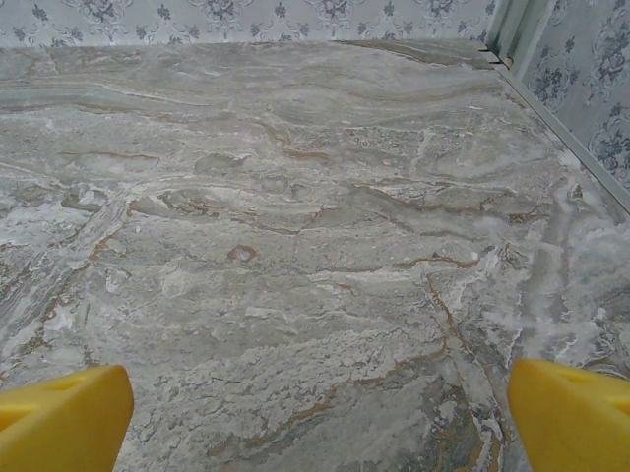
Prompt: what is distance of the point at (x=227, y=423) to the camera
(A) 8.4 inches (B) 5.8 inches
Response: (B)

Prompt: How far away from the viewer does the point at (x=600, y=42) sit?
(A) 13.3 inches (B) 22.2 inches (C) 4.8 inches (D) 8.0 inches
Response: (A)

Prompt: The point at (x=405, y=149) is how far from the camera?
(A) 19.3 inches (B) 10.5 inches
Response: (B)

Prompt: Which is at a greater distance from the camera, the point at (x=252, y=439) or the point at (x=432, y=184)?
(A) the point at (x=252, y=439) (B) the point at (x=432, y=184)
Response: (B)

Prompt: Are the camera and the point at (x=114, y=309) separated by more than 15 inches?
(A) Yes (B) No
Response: (B)

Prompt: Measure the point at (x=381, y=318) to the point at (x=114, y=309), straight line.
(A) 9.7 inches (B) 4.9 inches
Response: (B)

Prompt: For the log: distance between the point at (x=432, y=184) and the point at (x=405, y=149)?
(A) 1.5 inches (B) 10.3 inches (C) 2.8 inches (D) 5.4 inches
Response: (A)

